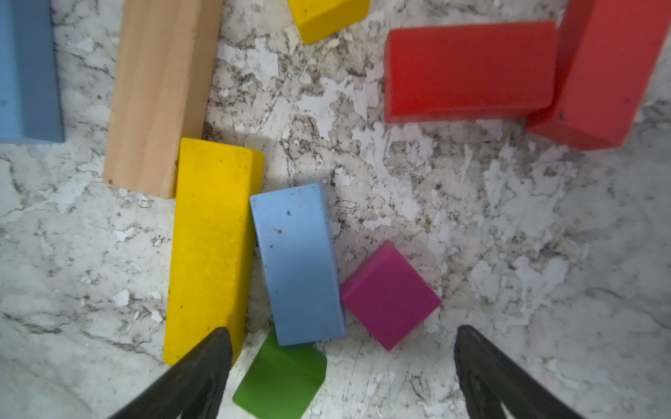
> In this wrist-cam shot, is the light blue block at (290,213) on the left or the right side of the fingers?
1. left 2. right
1.
> How far must I translate sideways so my jaws align with the yellow block at (220,172)?
1. right by 47 mm 2. left by 47 mm
2.
> how much further does the gripper need to advance to be level with the light blue block at (290,213)
1. 20 mm 2. 39 mm
1.
> Are you pointing at the magenta cube at (388,295) closely enough that the miss is under 49 mm?
1. No 2. Yes
2.
> Would you say the green cube at (283,380) is left or right of the gripper?
1. right 2. left
2.
> what is distance of the yellow block at (220,172) to the camera
1. 180 mm 2. 93 mm
2.
> please estimate depth for the magenta cube at (388,295)
1. 67 mm 2. 95 mm
2.
